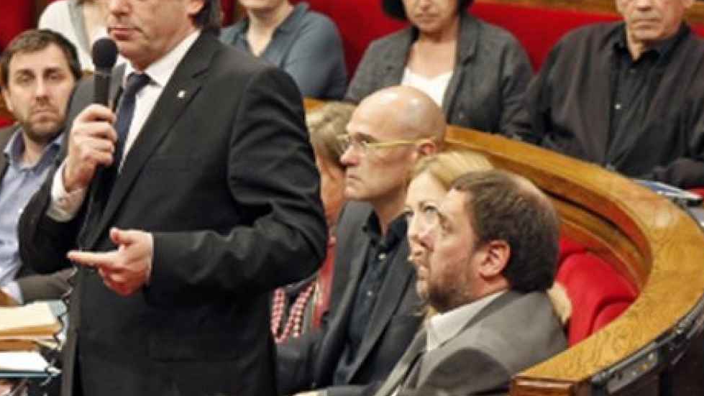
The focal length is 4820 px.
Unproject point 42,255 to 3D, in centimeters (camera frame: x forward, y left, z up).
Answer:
(717, 46, -9)

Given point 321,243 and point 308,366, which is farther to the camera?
point 308,366

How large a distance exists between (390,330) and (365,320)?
200 mm

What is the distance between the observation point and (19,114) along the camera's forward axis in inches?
433

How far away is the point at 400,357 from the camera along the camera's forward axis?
8.48 metres

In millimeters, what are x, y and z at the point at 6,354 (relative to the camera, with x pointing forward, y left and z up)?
(7712, 553, -251)

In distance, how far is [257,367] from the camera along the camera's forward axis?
708 centimetres

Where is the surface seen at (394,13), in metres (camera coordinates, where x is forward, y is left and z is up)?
(12.73, -0.11, 0.49)

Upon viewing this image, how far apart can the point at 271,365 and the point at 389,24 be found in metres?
6.56

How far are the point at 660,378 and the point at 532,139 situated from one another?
515cm

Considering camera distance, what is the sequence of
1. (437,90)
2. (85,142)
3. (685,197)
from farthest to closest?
(437,90), (685,197), (85,142)

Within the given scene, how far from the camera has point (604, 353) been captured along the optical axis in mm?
6573

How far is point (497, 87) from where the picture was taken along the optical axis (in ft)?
40.4

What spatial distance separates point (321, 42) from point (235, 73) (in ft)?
19.1

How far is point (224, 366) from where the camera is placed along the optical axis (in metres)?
6.99

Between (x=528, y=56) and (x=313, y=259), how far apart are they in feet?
19.3

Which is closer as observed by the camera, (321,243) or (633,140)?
(321,243)

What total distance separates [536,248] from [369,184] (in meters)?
1.76

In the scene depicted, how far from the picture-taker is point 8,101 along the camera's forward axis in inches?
434

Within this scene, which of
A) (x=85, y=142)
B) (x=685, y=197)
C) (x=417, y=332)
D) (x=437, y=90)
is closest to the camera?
(x=85, y=142)

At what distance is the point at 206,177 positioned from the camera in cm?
699

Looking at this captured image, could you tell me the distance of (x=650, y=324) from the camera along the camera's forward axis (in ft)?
22.8
